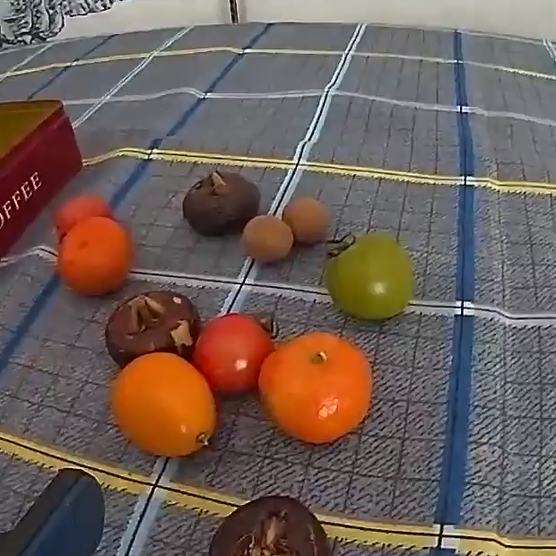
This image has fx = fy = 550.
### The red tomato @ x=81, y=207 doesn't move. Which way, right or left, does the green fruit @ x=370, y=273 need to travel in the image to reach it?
Left

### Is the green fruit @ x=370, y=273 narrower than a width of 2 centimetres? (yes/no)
No

